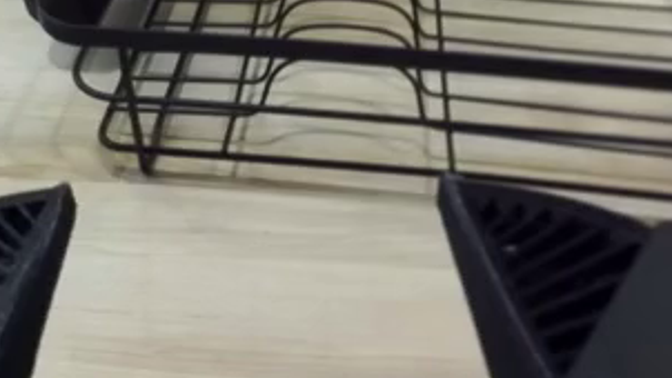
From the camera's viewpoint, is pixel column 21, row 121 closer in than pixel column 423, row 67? No.
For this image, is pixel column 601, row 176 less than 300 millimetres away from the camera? No.
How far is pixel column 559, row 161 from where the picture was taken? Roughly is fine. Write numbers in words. Four hundred thirty millimetres.
